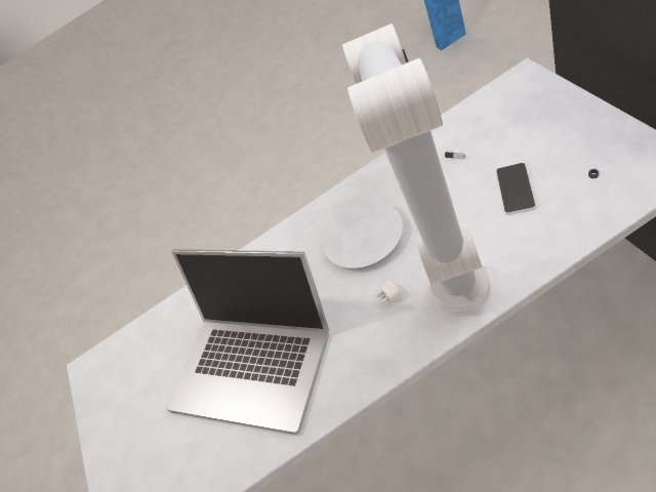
The camera sees the phone at (516, 189) at a depth of 1.32 metres.
Relative to the camera, the charger at (390, 291) sits at a depth of 1.26 metres.
From the lens, the plate at (362, 234) is about 1.42 metres away.
Seen from the camera, the laptop at (251, 338) lies at a depth of 1.34 metres.
Pixel (567, 449) sits deeper in the scene than pixel (222, 409), by 0.34 metres.
The picture puts pixel (214, 393) at a depth of 1.29 metres.
The segment joining the plate at (362, 234) and the laptop at (251, 338) has a length of 0.36 metres.
The scene depth at pixel (188, 403) is 1.30 metres.
